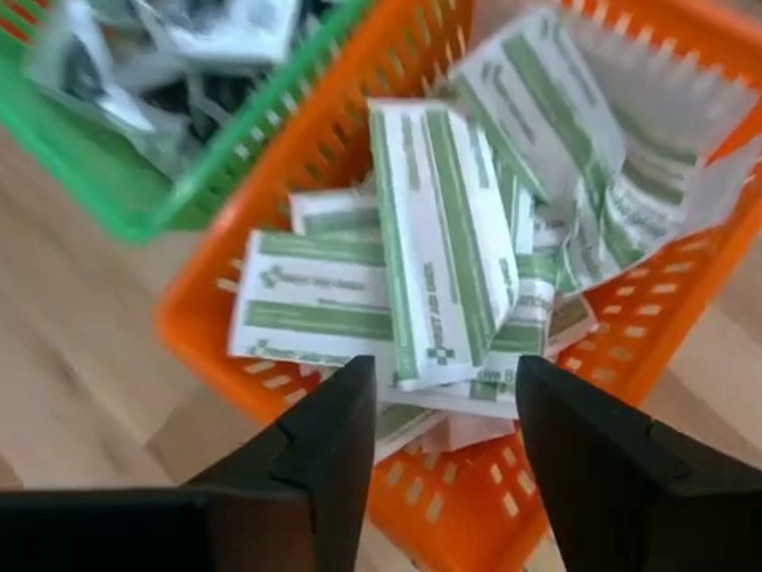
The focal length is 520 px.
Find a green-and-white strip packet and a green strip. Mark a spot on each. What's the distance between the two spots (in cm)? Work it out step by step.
Green-and-white strip packet: at (450, 256), depth ~ 13.2 cm
Green strip: at (270, 315), depth ~ 13.5 cm
Offset in the image plane ~ 4.9 cm
Depth offset = 13.5 - 13.2 = 0.3 cm
Straight-line distance = sqrt(offset in the image plane**2 + depth offset**2) = sqrt(4.9**2 + 0.3**2) = 4.9 cm
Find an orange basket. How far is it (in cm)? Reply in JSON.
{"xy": [456, 509], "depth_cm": 13.7}
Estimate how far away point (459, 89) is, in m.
0.155
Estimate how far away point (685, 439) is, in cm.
6.8
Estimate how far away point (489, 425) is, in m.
0.158
